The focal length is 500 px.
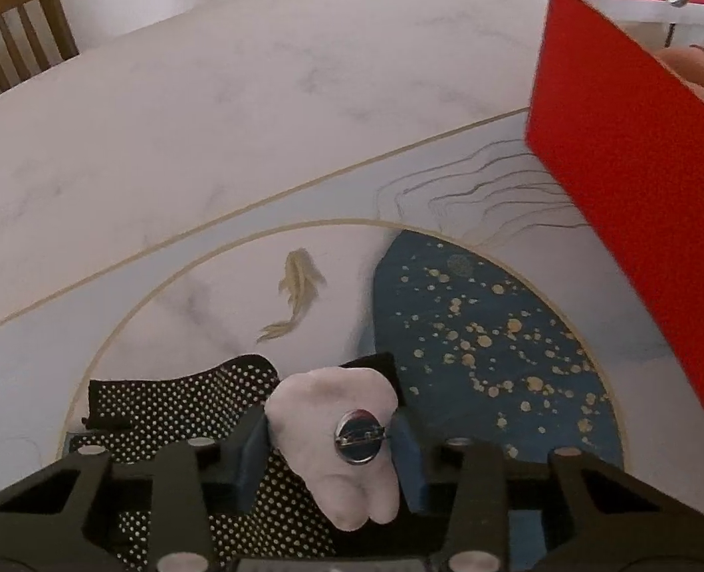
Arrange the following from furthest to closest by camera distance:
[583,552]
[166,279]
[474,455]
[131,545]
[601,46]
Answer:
[166,279] → [601,46] → [131,545] → [474,455] → [583,552]

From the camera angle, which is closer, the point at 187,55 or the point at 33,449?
the point at 33,449

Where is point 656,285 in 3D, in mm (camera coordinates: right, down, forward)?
(142, -1, 201)

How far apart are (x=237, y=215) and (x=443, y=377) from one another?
13.6cm

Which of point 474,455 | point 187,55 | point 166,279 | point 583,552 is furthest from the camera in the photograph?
point 187,55

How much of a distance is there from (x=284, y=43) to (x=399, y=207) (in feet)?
0.66

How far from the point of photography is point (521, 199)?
0.26 metres

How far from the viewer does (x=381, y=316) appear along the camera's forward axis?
0.22 meters

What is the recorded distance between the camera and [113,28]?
0.92 m

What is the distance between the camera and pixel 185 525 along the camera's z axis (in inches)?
2.61

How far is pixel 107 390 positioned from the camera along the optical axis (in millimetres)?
196

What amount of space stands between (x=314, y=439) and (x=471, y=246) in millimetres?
135

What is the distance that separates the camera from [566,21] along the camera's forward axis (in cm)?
19.4

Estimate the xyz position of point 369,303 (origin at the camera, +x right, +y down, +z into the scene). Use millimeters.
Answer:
(8, 8, 223)

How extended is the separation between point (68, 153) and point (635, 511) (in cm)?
36.9

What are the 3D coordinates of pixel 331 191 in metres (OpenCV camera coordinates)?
(-0.011, -0.051, 0.265)

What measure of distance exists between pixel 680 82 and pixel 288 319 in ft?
0.63

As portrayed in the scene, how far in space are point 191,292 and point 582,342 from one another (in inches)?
7.27

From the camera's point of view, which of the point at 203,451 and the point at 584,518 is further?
the point at 203,451

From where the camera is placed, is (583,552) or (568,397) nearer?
(583,552)

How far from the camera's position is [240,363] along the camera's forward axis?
0.627ft

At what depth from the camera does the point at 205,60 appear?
357 millimetres

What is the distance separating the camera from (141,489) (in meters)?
0.09
